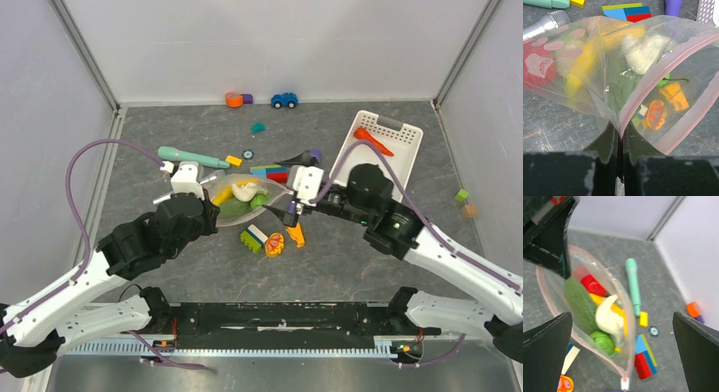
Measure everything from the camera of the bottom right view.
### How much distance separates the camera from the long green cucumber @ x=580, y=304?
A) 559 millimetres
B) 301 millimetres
B

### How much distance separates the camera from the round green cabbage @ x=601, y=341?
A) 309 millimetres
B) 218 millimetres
A

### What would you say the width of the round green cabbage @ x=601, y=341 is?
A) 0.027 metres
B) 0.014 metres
A

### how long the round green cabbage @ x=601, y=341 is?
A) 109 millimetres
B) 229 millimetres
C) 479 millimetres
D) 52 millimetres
D

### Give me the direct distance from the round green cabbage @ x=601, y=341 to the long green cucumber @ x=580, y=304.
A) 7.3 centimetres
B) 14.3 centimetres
A

